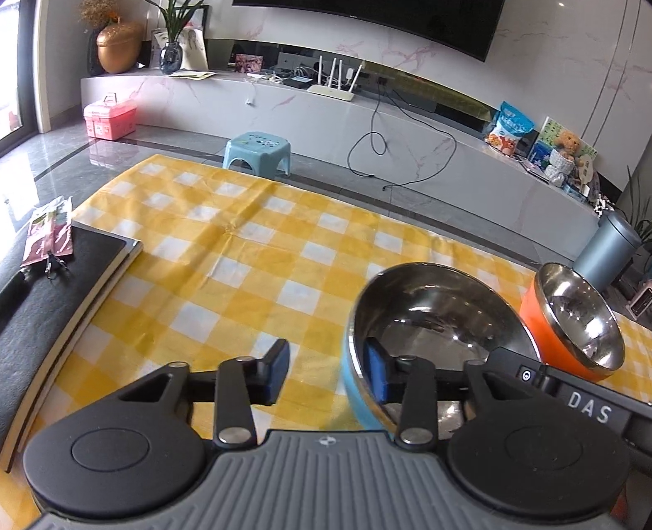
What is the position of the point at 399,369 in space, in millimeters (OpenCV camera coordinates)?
(25, 35, 99)

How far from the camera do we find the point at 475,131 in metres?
1.337

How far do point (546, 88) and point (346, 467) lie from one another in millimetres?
1734

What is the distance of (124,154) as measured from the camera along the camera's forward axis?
1179mm

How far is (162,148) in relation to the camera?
1248 mm

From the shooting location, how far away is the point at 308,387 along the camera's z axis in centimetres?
19.2

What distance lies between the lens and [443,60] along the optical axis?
1.152m

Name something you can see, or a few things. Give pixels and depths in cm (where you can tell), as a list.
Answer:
- worktop (251, 260): 26.5 cm
- black notebook (47, 293)
- blue bowl (355, 393)

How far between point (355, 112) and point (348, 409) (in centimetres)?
125.6

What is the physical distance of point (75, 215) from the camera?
257 mm

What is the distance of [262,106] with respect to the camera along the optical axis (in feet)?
4.128

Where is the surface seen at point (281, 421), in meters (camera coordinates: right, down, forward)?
(-0.027, 0.095, 0.170)

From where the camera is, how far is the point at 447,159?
1.224 metres

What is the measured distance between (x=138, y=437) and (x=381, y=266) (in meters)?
0.266

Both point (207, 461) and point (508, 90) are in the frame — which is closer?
point (207, 461)

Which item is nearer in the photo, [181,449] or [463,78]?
[181,449]

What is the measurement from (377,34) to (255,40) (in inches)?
24.43

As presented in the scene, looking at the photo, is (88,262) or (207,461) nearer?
(207,461)
